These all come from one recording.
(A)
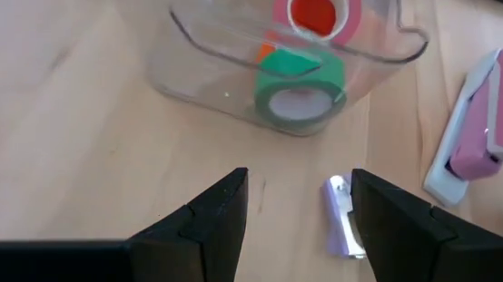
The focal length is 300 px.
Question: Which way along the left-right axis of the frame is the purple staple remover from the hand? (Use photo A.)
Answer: Right

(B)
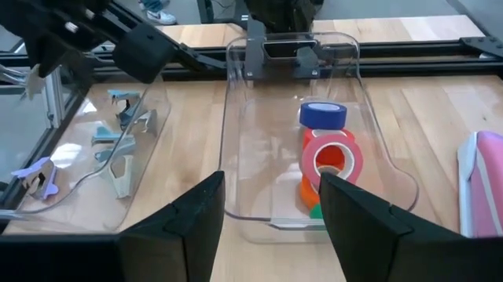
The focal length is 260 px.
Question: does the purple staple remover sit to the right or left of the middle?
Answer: Left

